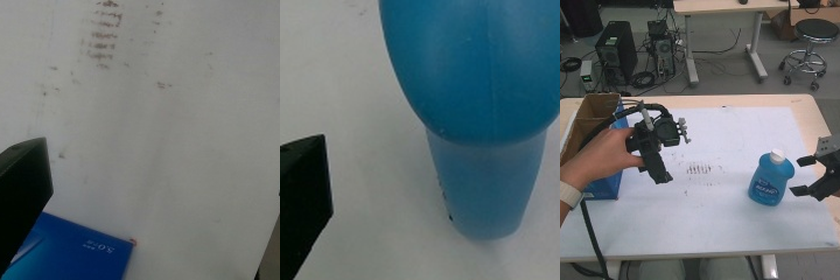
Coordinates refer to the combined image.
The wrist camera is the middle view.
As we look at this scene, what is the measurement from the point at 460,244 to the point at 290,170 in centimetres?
15.5

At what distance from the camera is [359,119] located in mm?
264

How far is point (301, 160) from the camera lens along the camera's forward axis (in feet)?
0.276

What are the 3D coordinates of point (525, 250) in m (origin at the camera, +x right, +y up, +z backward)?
(0.061, -0.064, -0.208)

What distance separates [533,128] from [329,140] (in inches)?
7.76

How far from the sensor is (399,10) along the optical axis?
0.083 meters

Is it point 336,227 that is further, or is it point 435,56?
point 336,227

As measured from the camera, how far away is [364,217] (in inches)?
9.18

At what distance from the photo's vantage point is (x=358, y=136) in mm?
258

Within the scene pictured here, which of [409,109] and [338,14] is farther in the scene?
[338,14]

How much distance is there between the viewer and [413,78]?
0.282ft

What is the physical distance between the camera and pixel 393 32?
8.7cm

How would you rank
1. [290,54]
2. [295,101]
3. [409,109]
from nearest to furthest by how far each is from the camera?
[409,109]
[295,101]
[290,54]

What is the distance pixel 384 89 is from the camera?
271 millimetres

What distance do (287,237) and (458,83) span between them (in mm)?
49

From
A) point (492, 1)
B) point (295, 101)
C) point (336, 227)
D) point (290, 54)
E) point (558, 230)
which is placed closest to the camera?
point (492, 1)

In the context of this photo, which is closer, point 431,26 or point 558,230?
point 431,26

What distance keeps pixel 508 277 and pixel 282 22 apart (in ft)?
0.882

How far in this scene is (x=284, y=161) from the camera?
8.3 centimetres

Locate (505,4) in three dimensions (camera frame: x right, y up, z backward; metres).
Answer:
(0.018, 0.029, -0.076)

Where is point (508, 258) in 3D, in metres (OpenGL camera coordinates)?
(0.051, -0.068, -0.207)

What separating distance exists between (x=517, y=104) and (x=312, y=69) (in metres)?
0.238
